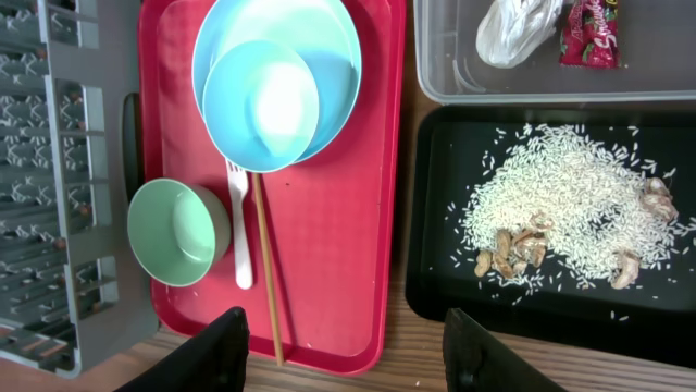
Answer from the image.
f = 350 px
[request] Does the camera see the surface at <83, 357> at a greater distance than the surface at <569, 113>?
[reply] Yes
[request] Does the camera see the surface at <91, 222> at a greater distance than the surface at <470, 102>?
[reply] Yes
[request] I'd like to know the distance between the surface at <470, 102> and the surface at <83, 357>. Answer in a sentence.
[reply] The distance separating the surface at <470, 102> and the surface at <83, 357> is roughly 18.1 inches.
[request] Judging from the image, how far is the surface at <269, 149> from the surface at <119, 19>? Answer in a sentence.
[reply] The real-world distance between the surface at <269, 149> and the surface at <119, 19> is approximately 8.7 inches.
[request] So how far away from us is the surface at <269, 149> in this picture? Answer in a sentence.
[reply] The estimated depth of the surface at <269, 149> from the camera is 14.7 inches.
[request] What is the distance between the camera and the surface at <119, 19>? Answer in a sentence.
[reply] Looking through the camera, the surface at <119, 19> is about 15.0 inches away.
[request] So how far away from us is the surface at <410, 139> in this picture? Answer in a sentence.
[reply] The z-distance from the camera to the surface at <410, 139> is 13.1 inches.
